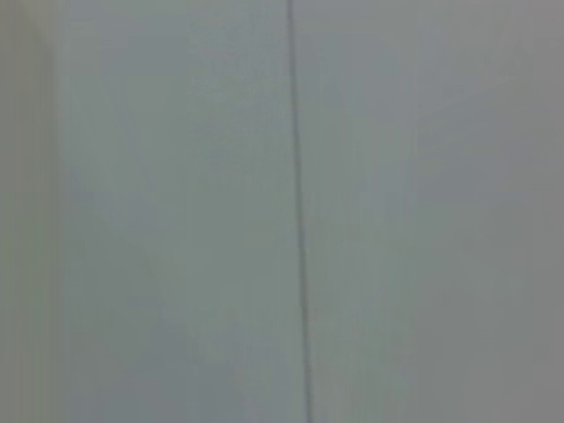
| pixel (x=378, y=11) vs pixel (x=75, y=197) closest | pixel (x=378, y=11) |
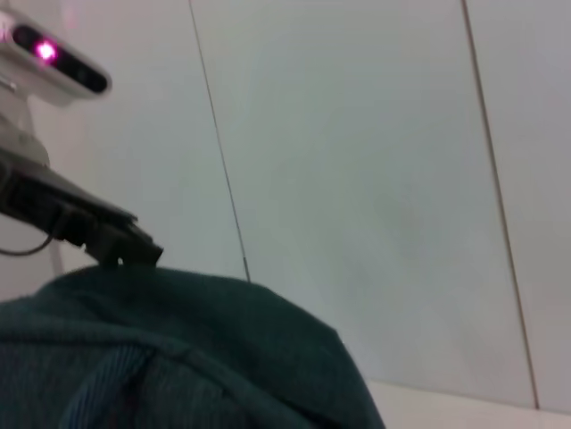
| pixel (x=213, y=156) vs pixel (x=105, y=128) closest | pixel (x=213, y=156) |
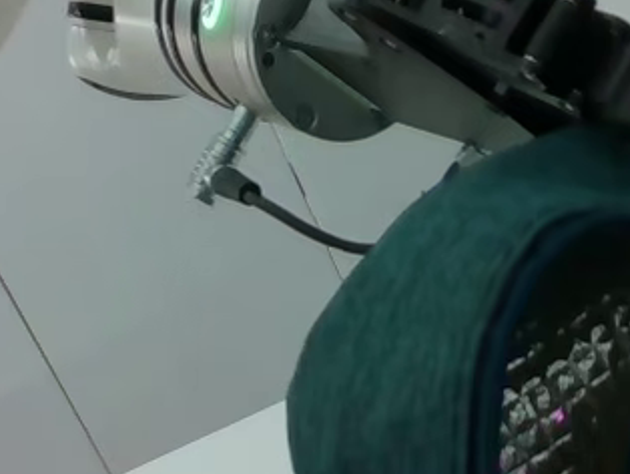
| pixel (x=45, y=446) vs pixel (x=243, y=43) closest | pixel (x=243, y=43) |
